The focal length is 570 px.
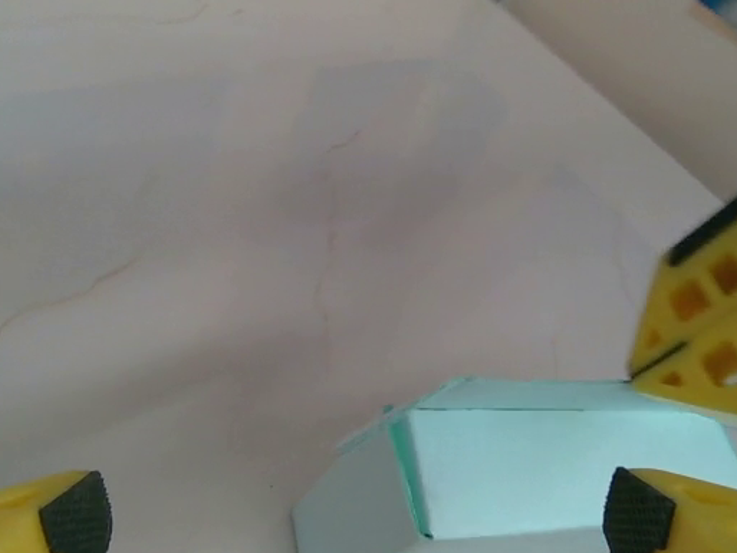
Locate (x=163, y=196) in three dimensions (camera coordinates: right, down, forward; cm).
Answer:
(-12.1, -4.7, 32.8)

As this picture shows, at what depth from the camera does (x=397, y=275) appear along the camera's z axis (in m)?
0.366

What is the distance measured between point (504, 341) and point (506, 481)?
19.9 cm

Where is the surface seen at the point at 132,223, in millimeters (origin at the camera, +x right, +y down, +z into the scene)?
(-130, -29, 307)

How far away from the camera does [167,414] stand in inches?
9.79

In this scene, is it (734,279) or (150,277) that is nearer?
(734,279)

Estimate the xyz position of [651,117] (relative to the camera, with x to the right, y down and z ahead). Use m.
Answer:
(0.361, -0.204, 0.734)

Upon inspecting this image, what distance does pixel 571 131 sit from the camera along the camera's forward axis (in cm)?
61.1

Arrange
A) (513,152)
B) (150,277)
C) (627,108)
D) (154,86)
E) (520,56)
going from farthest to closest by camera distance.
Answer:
1. (627,108)
2. (520,56)
3. (513,152)
4. (154,86)
5. (150,277)

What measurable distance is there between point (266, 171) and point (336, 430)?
0.605 ft

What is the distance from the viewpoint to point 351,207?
39.0 centimetres

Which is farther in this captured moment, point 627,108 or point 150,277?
point 627,108

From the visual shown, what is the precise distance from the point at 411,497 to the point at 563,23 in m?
0.784

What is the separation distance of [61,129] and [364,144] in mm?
213

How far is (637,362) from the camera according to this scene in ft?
0.542

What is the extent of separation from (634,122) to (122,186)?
2.188 ft

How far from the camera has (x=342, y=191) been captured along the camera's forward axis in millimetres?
396

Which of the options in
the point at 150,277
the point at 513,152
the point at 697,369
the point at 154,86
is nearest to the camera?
the point at 697,369

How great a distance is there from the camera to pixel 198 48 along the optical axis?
437 millimetres

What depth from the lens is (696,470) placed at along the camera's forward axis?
0.698ft

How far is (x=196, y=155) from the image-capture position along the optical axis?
36.0cm

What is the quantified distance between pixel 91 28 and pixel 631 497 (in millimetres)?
446

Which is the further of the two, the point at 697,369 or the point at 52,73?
the point at 52,73
